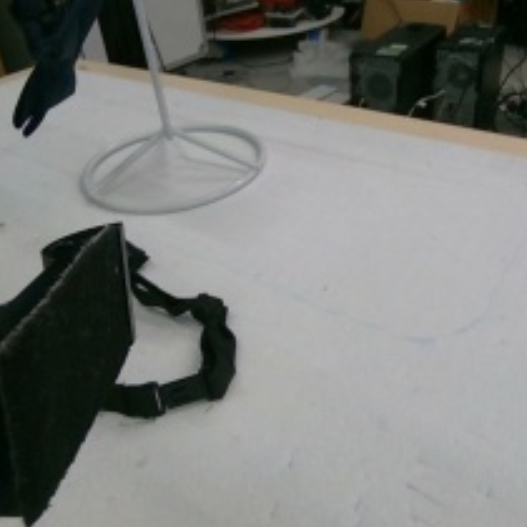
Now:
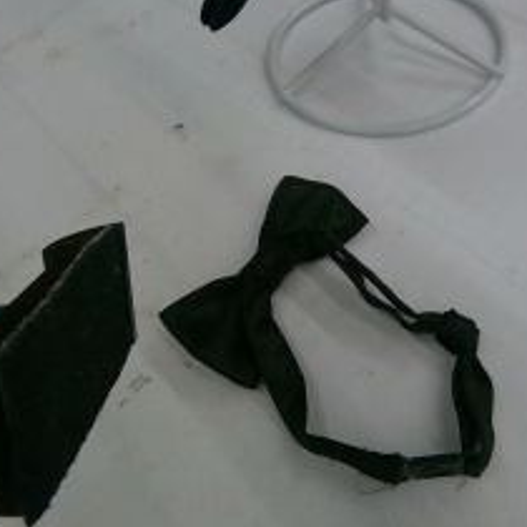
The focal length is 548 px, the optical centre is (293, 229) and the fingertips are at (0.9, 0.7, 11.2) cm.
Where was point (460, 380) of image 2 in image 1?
[205, 334]
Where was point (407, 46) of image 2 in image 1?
[192, 161]
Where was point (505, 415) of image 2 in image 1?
[247, 358]
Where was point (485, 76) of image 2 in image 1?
[248, 170]
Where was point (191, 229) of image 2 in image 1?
[0, 286]
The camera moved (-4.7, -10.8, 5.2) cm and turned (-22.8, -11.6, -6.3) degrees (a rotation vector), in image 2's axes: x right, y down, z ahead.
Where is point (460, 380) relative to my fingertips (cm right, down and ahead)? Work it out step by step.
Same point in image 1: (205, 334)
Lens distortion: small
With the camera's turn undone = (205, 334) rotated by (22.8, 11.6, 6.3) degrees = (319, 109)
Parallax in y = 109 - 380 = -271 px
Pixels from centre = 109 - 229 = -120 px
Depth = (focal length * move down - pixels from centre * move ahead) / parallax = (548 * (-10.8) - (-120) * 5.2) / (-271) = (-5918.4 - (-624)) / (-271) = -5294.4 / (-271) = 19.5 cm
Right of the camera = (x - centre x) * depth / focal length = (460 - 293) * 19.5 / 548 = 5.9 cm
Down from the camera = (y - centre y) * depth / focal length = (380 - 229) * 19.5 / 548 = 5.4 cm
From the fingertips = (right, down, depth) - fingertips = (5.9, 5.4, 19.5) - (0.9, 0.7, 11.2) = (5.0, 4.7, 8.3) cm
Would the fingertips close on that exact spot? no
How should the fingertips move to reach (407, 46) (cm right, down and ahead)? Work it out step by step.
Same point in image 1: (192, 161)
Lens distortion: small
With the camera's turn undone = (192, 161) rotated by (22.8, 11.6, 6.3) degrees = (321, -89)
Parallax in y = -89 - 46 = -135 px
Pixels from centre = -89 - 229 = -318 px
Depth = (focal length * move down - pixels from centre * move ahead) / parallax = (548 * (-10.8) - (-318) * 5.2) / (-135) = (-5918.4 - (-1653.6)) / (-135) = -4264.8 / (-135) = 31.6 cm
Right of the camera = (x - centre x) * depth / focal length = (407 - 293) * 31.6 / 548 = 6.6 cm
Down from the camera = (y - centre y) * depth / focal length = (46 - 229) * 31.6 / 548 = -10.6 cm
From the fingertips = (right, down, depth) - fingertips = (6.6, -10.6, 31.6) - (0.9, 0.7, 11.2) = (5.7, -11.3, 20.4) cm
Would the fingertips close on that exact spot? no
